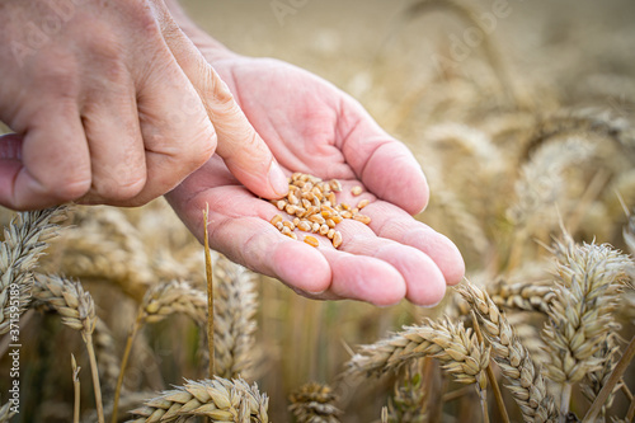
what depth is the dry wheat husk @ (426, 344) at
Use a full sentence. The range from the camera to the dry wheat husk @ (426, 344) is 236 mm.
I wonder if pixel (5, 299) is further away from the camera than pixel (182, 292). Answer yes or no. no
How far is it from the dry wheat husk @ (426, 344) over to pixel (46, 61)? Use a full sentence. The direct distance between the dry wheat husk @ (426, 344) and pixel (46, 61) works out to 214 mm.
